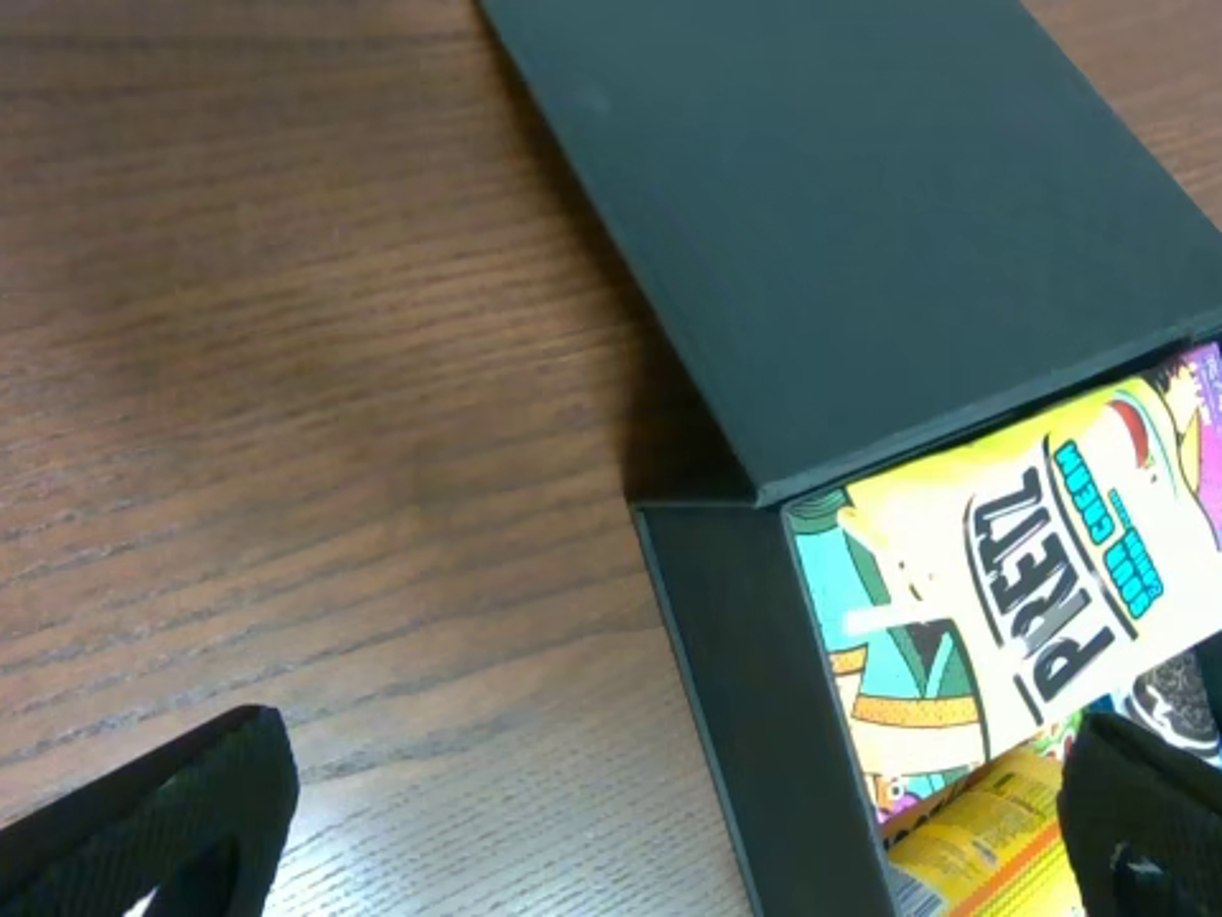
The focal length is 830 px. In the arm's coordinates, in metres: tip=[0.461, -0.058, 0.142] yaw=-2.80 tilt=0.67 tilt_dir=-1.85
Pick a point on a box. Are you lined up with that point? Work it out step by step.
Box: pixel (922, 250)
Going straight down, the gripper lands at: (445, 615)
Error right in the image ~ 0.113 m
Error up in the image ~ 0.101 m
Image right, in the arm's axes = (cos(yaw), sin(yaw)) = (cos(-2.80), sin(-2.80)) = (-0.942, -0.335)
Image up, in the arm's axes = (-sin(yaw), cos(yaw)) = (0.335, -0.942)
Move = error right * image right + error up * image up = 0.113 * (-0.942, -0.335) + 0.101 * (0.335, -0.942) = (-0.073, -0.133) m
New position = tip + move = (0.461, -0.058) + (-0.073, -0.133) = (0.388, -0.191) m
Distance to move = sqrt((-0.073)**2 + (-0.133)**2) = 0.152 m
Lined up (within 0.02 m)? 0.152 >= 0.02, so no
